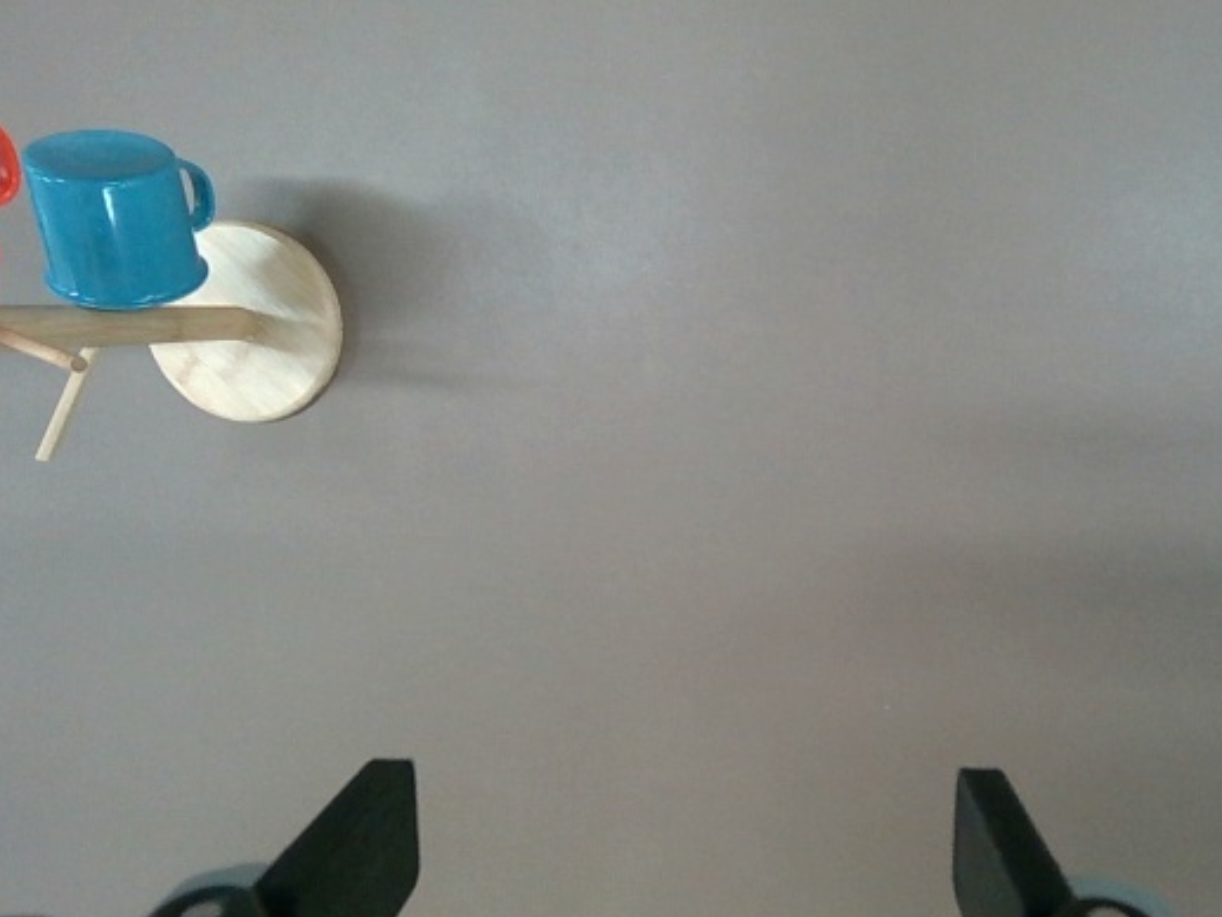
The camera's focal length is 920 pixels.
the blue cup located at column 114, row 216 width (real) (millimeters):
87
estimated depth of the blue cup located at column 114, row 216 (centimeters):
44.7
